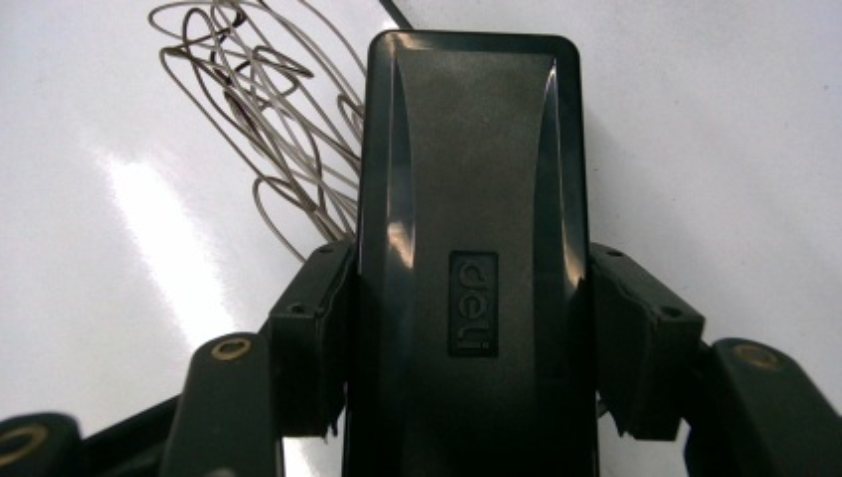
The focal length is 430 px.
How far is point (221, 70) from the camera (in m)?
0.130
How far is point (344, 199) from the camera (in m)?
0.122
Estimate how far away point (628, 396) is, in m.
0.068
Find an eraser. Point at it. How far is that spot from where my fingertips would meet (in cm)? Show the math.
Where the fingertips would meet: at (454, 263), depth ≈ 11.2 cm
Eraser: at (473, 259), depth ≈ 8.0 cm
Forward = object depth - fingertip depth = 8.0 - 11.2 = -3.2 cm
Right of the fingertips ≈ 0.1 cm
Down from the fingertips ≈ -0.3 cm
Total distance = √(forward² + right² + down²) = √((-3.2)² + 0.1² + (-0.3)²) = 3.2 cm
